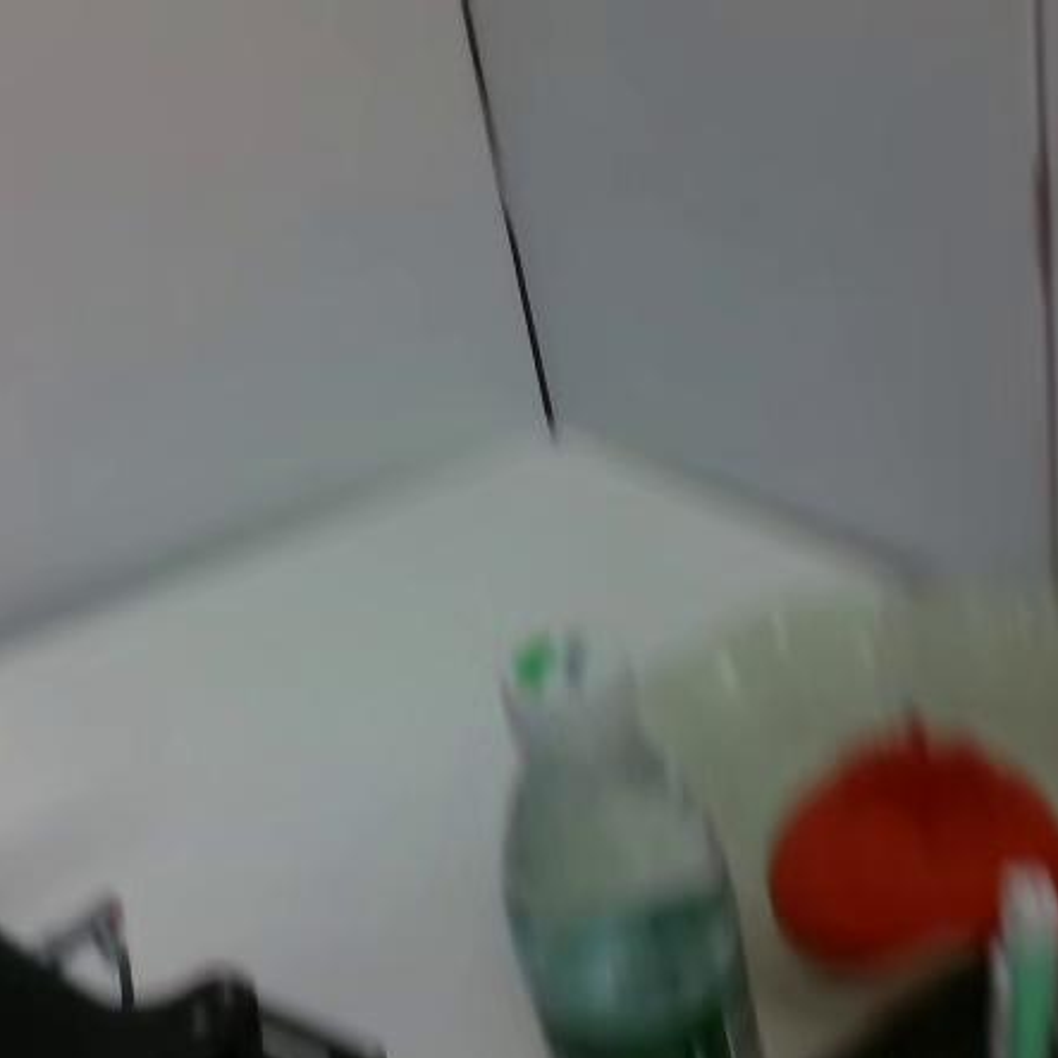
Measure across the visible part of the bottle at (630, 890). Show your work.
Actual size ~ 5.8 cm
Opposite edges: (506, 915), (726, 871)
Apparent size = sqrt((726 - 506)**2 + (915 - 871)**2) = 224 px
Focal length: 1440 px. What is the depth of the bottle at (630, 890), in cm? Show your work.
Depth = focal length * actual size / apparent size = 1440 * 5.8 / 224 = 37.3 cm
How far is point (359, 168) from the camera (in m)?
0.834
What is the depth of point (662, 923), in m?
0.358
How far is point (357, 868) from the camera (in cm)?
57.9
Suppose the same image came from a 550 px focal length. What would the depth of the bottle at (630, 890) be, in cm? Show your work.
Depth = focal length * actual size / apparent size = 550 * 5.8 / 224 = 14.2 cm
